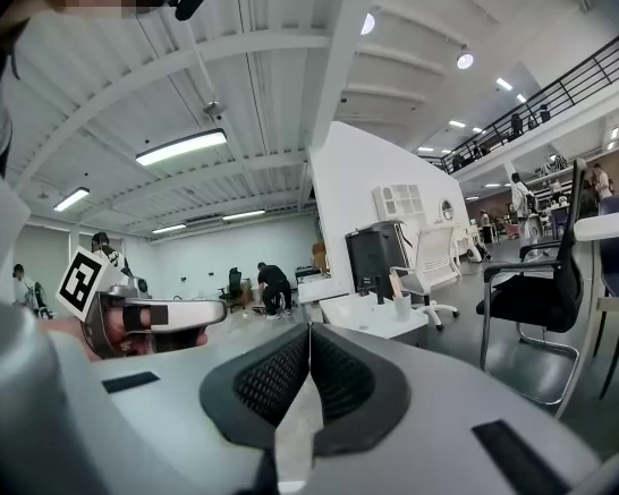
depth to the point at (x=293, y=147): 8.2ft
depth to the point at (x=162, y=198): 9.8ft
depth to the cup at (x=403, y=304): 2.2ft
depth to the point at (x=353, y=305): 3.6ft
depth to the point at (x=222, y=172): 8.1ft
